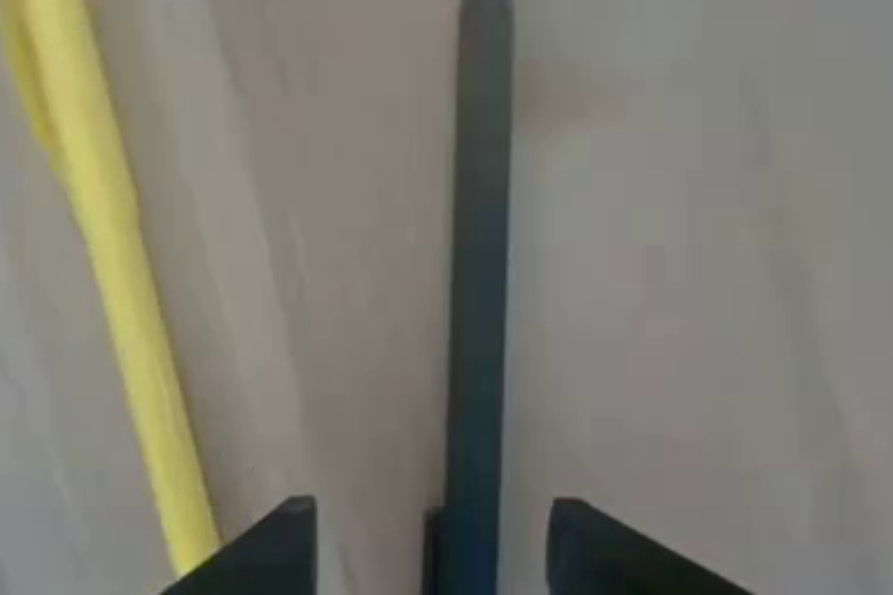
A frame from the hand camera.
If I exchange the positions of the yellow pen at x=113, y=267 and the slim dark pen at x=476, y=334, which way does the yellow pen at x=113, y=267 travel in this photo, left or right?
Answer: Right
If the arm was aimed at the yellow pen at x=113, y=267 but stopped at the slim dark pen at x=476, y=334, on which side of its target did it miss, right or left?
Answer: Right
